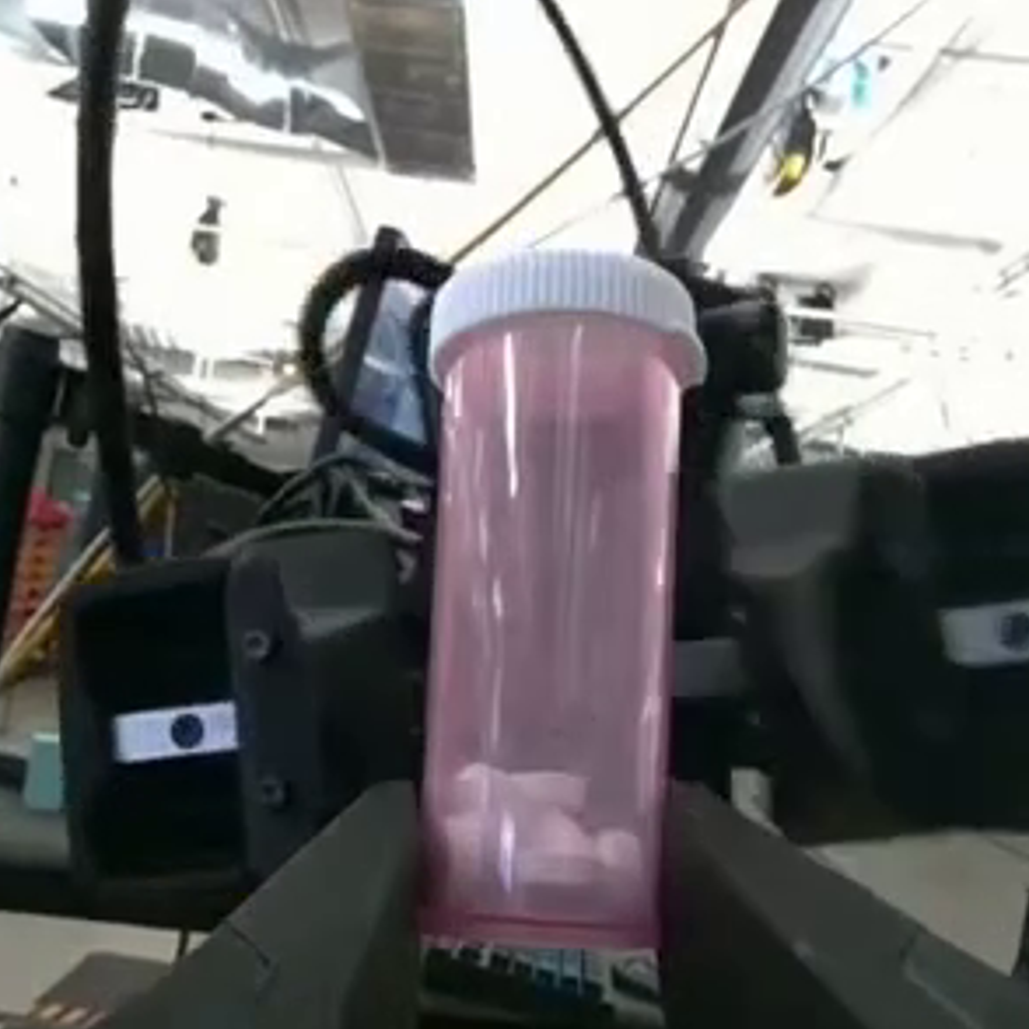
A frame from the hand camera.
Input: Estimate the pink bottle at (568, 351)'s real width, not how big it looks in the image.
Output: around 2.1 centimeters
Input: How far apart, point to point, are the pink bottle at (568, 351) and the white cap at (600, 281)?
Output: around 0.7 centimeters
